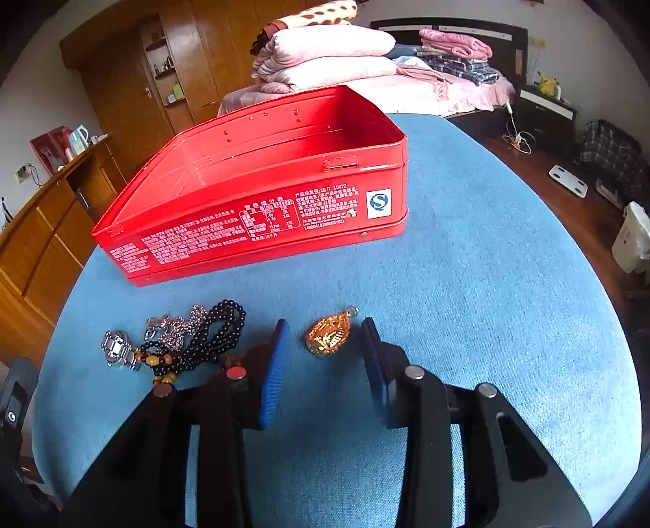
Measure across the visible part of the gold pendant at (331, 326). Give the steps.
Physical span ≈ 1.7 cm
Endpoints: (326, 316), (341, 346)
Span in pixels = √((341 - 326)² + (346 - 316)²) = 34 px
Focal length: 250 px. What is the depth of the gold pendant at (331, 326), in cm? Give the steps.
Depth = focal length × physical span / span in pixels = 250 × 1.7 / 34 = 12.5 cm
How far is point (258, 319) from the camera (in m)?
0.142
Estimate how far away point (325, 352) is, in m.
0.119
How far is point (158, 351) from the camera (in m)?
0.125
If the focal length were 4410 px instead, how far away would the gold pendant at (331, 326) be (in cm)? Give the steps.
Depth = focal length × physical span / span in pixels = 4410 × 1.7 / 34 = 220.5 cm
